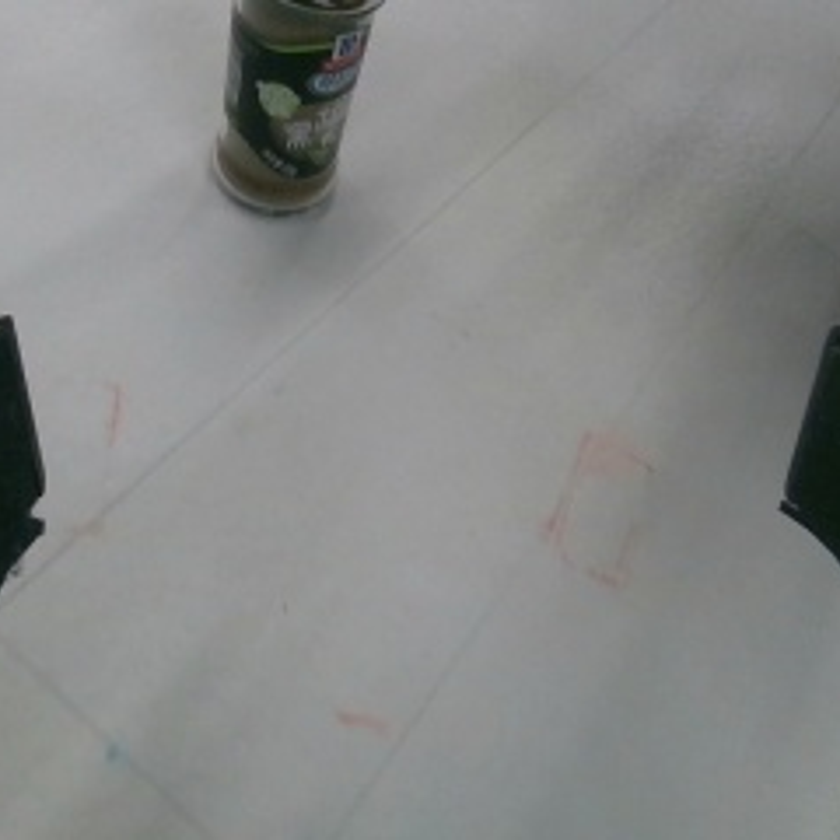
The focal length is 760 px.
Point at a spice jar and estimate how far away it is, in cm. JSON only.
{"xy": [299, 54], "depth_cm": 19.3}
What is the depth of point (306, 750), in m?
0.176
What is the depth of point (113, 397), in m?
0.206
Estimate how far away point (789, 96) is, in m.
0.353
